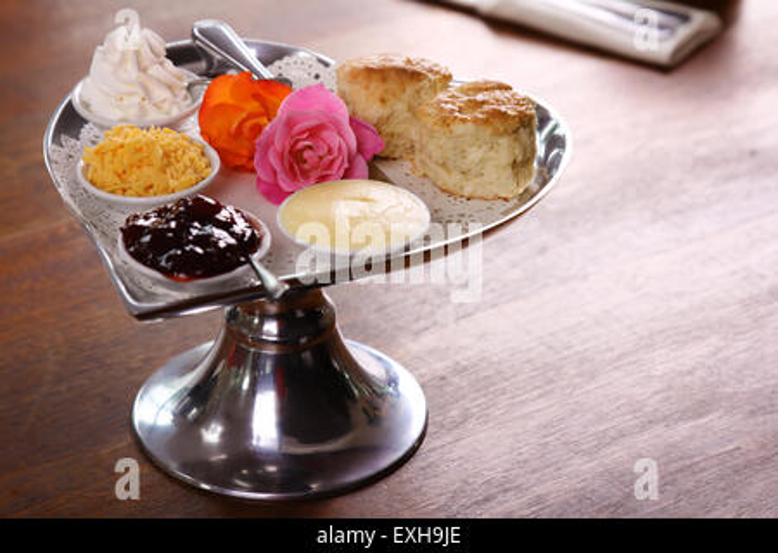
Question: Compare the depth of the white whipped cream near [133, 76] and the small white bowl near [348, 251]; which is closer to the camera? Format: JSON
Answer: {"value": "small white bowl"}

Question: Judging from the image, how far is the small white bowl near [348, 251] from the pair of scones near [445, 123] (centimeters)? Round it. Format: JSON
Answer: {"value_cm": 10}

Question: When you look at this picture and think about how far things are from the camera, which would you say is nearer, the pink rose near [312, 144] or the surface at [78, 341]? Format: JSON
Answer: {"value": "pink rose near [312, 144]"}

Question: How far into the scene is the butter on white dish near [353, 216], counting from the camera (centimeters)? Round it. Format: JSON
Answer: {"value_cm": 78}

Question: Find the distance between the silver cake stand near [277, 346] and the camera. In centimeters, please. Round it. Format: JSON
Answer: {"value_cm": 87}

